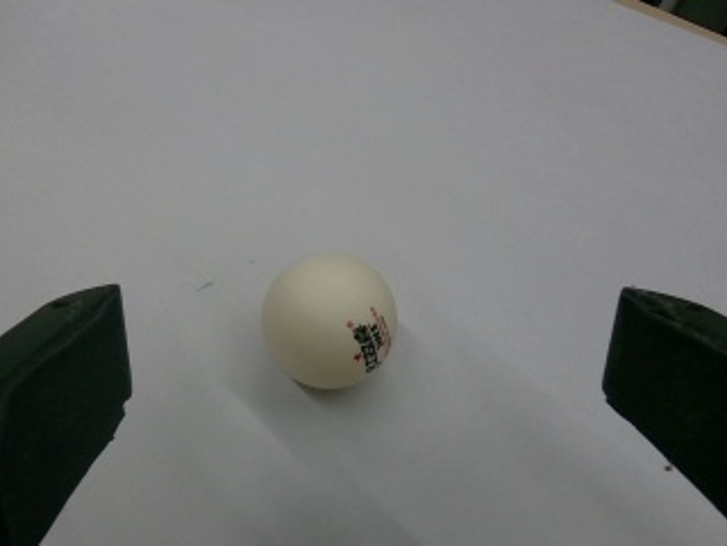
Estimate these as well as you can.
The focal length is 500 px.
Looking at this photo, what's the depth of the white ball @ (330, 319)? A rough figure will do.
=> 127 millimeters.
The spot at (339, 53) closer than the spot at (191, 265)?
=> No.
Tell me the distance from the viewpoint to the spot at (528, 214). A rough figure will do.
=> 218 millimeters.
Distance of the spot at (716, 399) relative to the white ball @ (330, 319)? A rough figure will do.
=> 80 millimeters.
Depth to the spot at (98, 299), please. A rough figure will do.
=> 78 millimeters.
